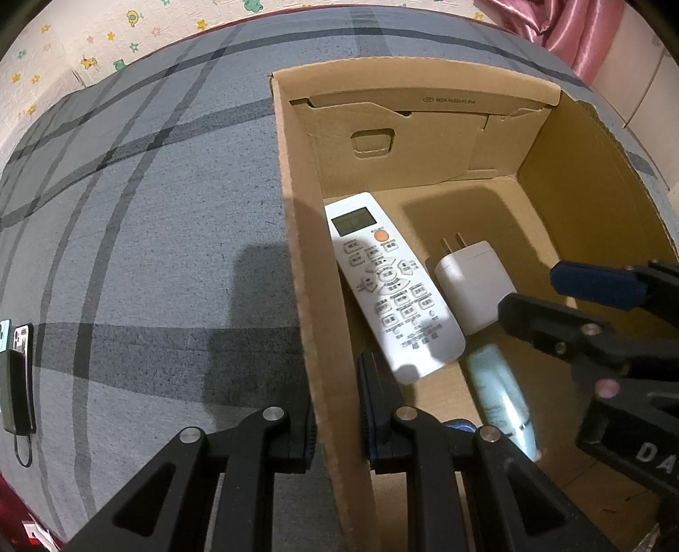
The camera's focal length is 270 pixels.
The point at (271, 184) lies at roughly 0.228 m from the camera.
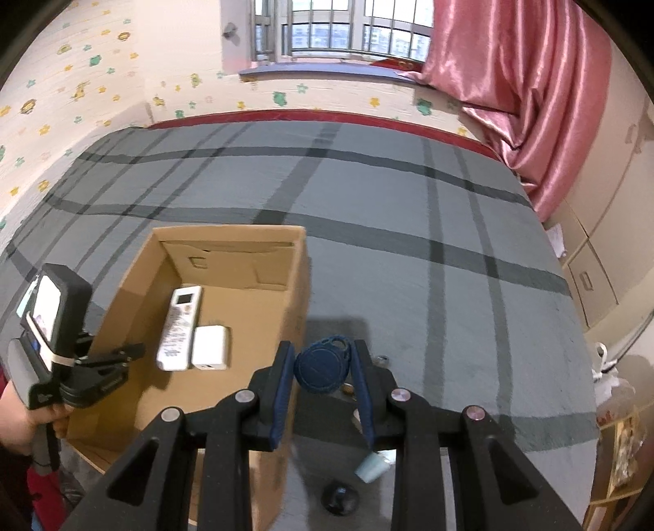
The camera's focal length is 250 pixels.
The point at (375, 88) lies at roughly 0.875 m from the camera.
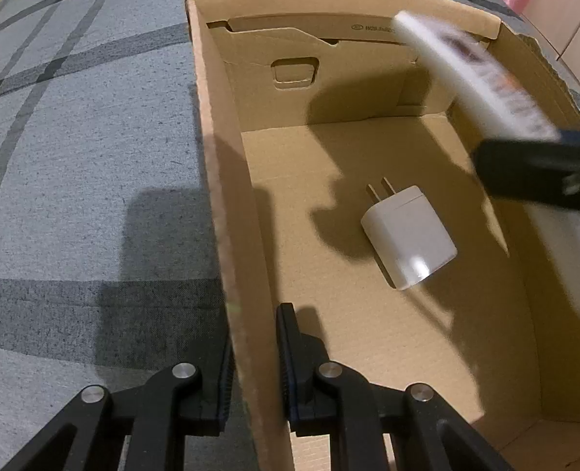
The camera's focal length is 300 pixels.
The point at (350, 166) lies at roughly 0.203 m from the camera.
